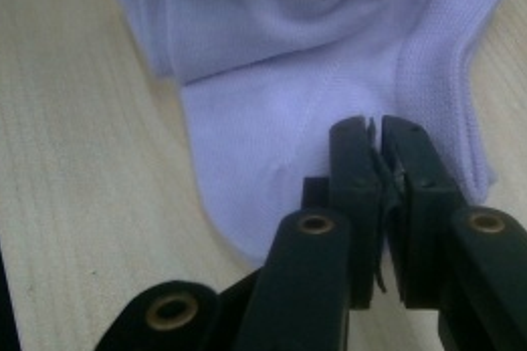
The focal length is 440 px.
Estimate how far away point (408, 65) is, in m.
0.108
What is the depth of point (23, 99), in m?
0.128
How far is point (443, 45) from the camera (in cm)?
10.7
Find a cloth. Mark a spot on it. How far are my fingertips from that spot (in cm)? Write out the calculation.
Where the fingertips would meet: at (366, 156), depth ≈ 11.2 cm
Cloth: at (320, 47), depth ≈ 11.2 cm
Forward = object depth - fingertip depth = 11.2 - 11.2 = 0.0 cm
Right of the fingertips ≈ -1.2 cm
Down from the fingertips ≈ -2.8 cm
Total distance = √(forward² + right² + down²) = √(0.0² + (-1.2)² + (-2.8)²) = 3.0 cm
